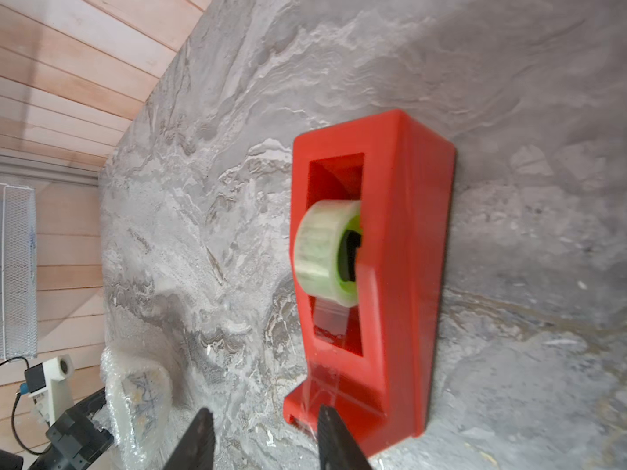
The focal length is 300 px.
how far r the fingers from the bowl at (142,399)
(Unit: inches) Round it. 11 inches
